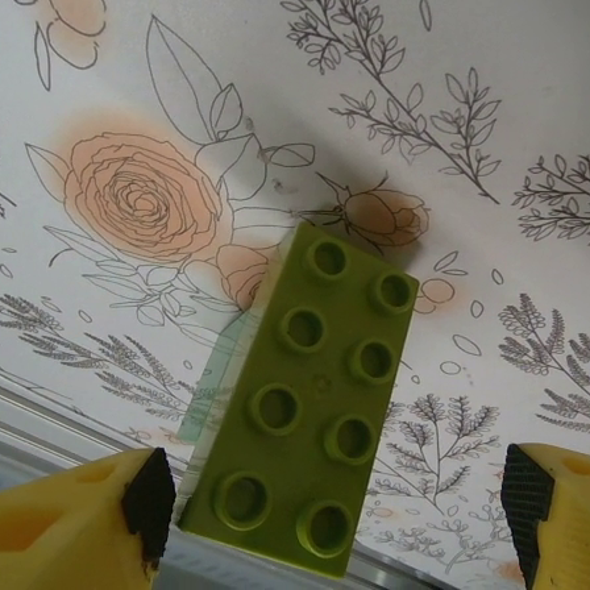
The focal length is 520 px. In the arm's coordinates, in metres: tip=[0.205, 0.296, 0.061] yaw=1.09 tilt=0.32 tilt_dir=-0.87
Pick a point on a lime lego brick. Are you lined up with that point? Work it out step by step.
Lime lego brick: at (279, 491)
Spot straight below the gripper: (338, 469)
Gap right in the picture ≈ -0.010 m
Gap up in the picture ≈ -0.001 m
Picture right, in the arm's axes = (cos(yaw), sin(yaw)) = (cos(1.09), sin(1.09)) = (0.462, 0.887)
Picture up, in the arm's axes = (-sin(yaw), cos(yaw)) = (-0.887, 0.462)
Move = gap right · picture right + gap up · picture up = -0.010 · (0.462, 0.887) + (-0.001) · (-0.887, 0.462) = (-0.004, -0.009) m
Target = tip + move = (0.205, 0.296) + (-0.004, -0.009) = (0.201, 0.287) m
Length of the move = √((-0.004)² + (-0.009)²) = 0.010 m
Lined up (within 0.02 m)? 0.010 < 0.02, so yes
